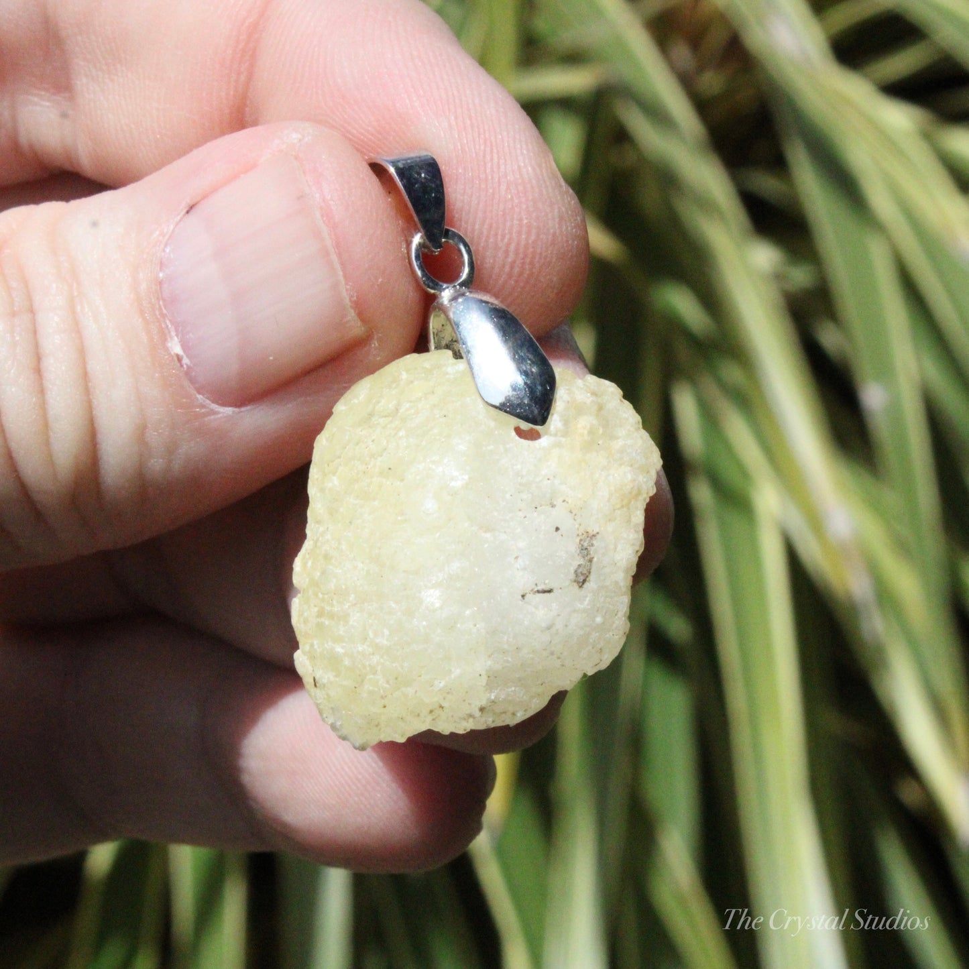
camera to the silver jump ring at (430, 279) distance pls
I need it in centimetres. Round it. About 9 centimetres from the camera.
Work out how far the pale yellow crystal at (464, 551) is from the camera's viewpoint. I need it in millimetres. 84 millimetres from the camera.
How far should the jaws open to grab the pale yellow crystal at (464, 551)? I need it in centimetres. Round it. roughly 2 centimetres
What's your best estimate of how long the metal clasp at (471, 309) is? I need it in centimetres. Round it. 2 centimetres end to end.
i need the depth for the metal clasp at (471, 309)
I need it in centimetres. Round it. Depth: 9 centimetres.
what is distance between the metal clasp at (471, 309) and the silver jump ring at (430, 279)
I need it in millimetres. roughly 5 millimetres
